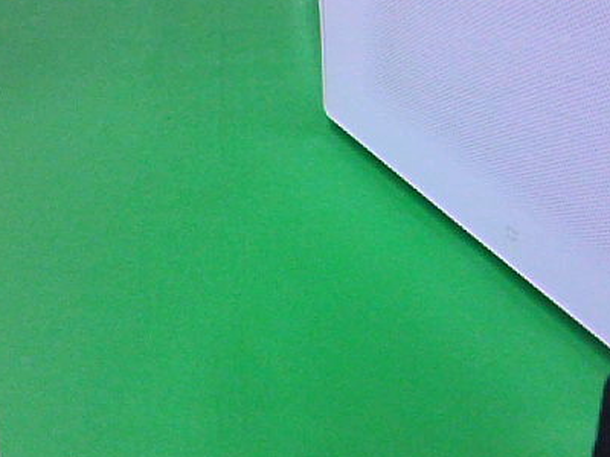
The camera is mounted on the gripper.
Work out how far point (87, 270) is from the camera's viewpoint. [centimeters] ~48.4 centimeters
Is it more than 50 centimeters from the camera to point (250, 6)? yes
Report the depth value at point (368, 309). [centimeters] ~44.8 centimeters
depth from camera for point (319, 183)
[centimeters] ~52.7 centimeters
Need depth of point (554, 69) from the camera. [centimeters] ~35.5 centimeters
distance from camera to point (127, 284)? [centimeters] ~47.4 centimeters
what is distance of point (22, 322) to the camera
[centimeters] ~45.7 centimeters
If you measured straight from point (87, 270) to point (319, 183) with a ruler, what would you get? [centimeters] ~16.7 centimeters
